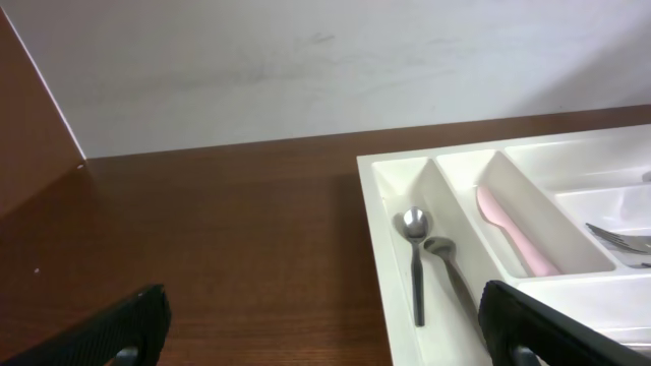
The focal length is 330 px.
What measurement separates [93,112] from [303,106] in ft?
1.34

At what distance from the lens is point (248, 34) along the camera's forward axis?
0.55m

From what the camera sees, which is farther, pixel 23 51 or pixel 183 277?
pixel 23 51

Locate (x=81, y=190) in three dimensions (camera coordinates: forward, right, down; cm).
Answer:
(56.0, -41.9, 1.1)

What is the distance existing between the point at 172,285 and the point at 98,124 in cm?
47.3

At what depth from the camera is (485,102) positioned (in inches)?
22.96

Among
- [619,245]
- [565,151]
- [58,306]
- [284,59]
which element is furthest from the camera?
[284,59]

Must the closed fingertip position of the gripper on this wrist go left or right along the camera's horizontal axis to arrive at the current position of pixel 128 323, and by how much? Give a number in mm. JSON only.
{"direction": "left", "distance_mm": 46}

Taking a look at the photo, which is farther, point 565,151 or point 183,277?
point 565,151

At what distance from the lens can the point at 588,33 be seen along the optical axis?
519mm

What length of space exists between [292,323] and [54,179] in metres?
0.59

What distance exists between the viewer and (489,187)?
1.338ft

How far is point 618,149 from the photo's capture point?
1.317ft

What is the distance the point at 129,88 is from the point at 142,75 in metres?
0.04

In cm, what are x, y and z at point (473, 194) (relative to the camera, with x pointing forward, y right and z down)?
(40.9, 18.3, 1.3)

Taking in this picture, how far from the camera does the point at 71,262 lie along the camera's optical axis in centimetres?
39.6

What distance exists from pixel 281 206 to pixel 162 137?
358 mm

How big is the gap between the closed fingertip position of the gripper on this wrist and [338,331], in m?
0.20

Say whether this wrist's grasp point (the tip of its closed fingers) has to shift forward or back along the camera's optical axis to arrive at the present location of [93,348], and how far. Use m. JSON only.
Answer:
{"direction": "back", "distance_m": 0.029}

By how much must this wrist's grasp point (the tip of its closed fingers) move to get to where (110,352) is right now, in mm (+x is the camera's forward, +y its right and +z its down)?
(-24, -46, 3)

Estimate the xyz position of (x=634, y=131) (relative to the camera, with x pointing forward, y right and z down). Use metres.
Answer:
(0.400, 0.377, -0.064)

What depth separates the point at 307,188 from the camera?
0.47 m

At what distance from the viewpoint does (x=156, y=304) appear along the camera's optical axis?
9.0 centimetres

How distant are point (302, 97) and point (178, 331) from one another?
42.8 cm

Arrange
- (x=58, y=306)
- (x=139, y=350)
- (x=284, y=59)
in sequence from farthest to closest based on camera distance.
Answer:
(x=284, y=59)
(x=58, y=306)
(x=139, y=350)

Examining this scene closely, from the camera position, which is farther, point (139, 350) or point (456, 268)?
point (456, 268)

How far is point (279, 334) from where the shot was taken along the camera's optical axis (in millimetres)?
279
